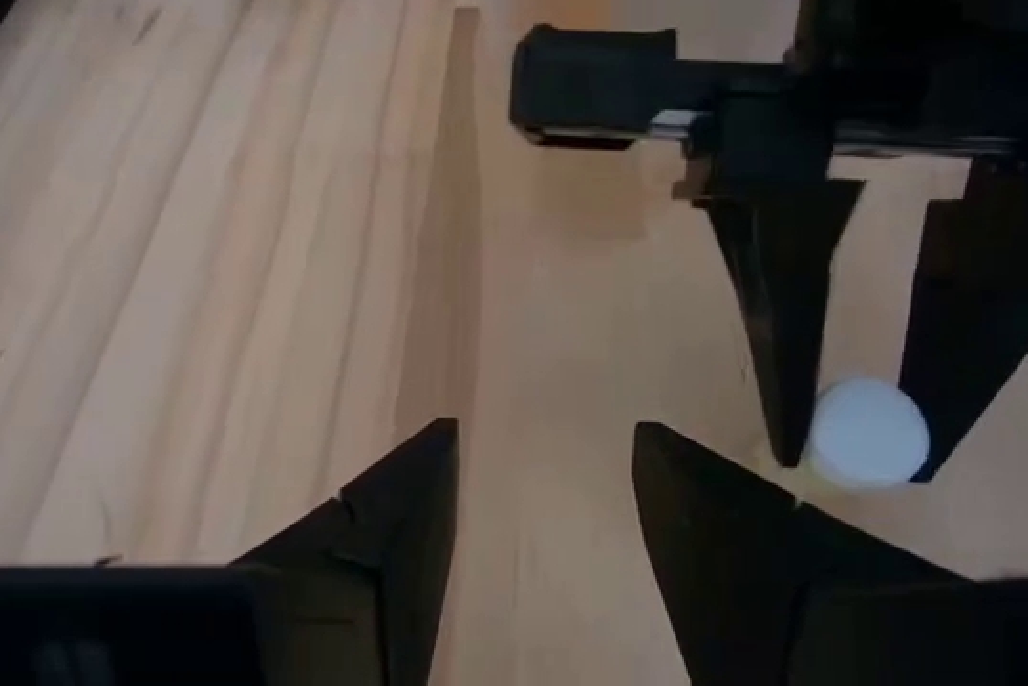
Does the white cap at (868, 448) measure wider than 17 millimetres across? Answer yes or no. Yes
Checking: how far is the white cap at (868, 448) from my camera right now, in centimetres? 14.6 centimetres
